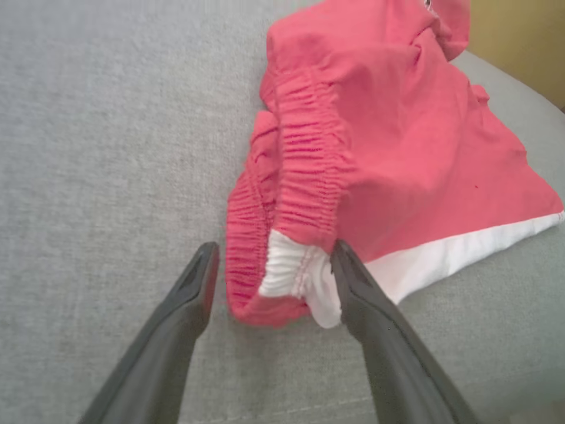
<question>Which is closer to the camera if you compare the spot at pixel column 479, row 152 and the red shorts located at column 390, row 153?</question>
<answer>the red shorts located at column 390, row 153</answer>
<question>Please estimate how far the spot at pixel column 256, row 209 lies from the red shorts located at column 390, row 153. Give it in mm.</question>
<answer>77 millimetres</answer>
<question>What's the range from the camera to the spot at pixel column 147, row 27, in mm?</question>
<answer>166 millimetres</answer>
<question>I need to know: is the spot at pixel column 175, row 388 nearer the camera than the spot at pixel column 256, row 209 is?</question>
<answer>yes</answer>
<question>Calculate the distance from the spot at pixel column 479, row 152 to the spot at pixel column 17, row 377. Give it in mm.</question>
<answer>314 millimetres</answer>
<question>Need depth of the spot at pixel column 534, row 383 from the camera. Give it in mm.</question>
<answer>182 millimetres</answer>
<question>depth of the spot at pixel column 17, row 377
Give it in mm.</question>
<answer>84 millimetres</answer>
